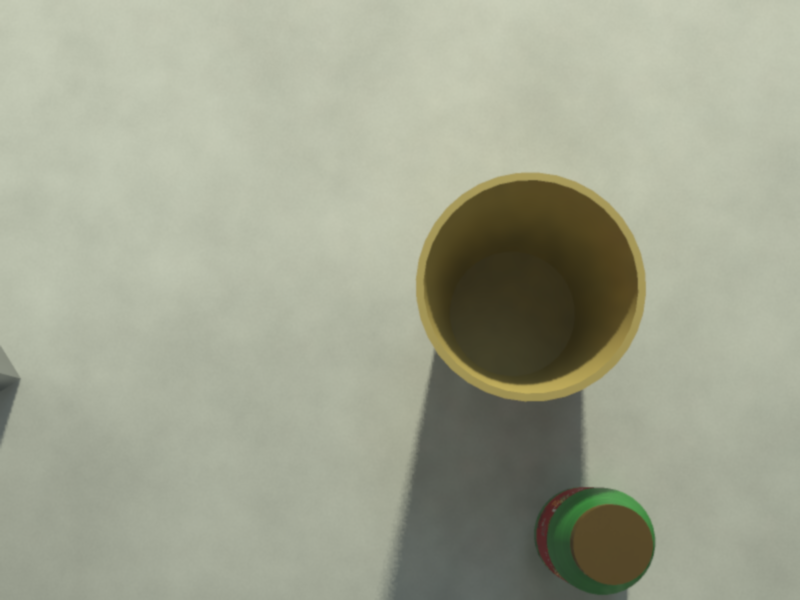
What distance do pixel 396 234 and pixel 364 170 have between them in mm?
33

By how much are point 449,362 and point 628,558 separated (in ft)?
0.327

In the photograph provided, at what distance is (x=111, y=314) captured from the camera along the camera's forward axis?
0.775 meters

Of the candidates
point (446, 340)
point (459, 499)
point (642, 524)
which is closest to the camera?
point (642, 524)

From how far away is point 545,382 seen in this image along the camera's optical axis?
27.69 inches

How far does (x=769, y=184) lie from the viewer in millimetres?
781

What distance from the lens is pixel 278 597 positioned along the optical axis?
762 mm

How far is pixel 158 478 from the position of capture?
0.768 meters

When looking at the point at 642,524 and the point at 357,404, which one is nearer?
the point at 642,524

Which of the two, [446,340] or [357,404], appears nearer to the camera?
[446,340]

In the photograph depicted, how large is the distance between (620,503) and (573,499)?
0.021 m

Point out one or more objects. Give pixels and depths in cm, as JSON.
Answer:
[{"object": "cup", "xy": [530, 286], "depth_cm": 77.2}]

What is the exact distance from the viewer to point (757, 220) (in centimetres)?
77.9

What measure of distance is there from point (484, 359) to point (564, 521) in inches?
4.44

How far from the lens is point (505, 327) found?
30.33 inches

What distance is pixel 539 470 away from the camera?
2.519 feet

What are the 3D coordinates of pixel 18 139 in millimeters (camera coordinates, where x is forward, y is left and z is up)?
(783, 173, 73)

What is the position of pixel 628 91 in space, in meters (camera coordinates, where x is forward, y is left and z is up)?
(0.785, -0.104, 0.095)
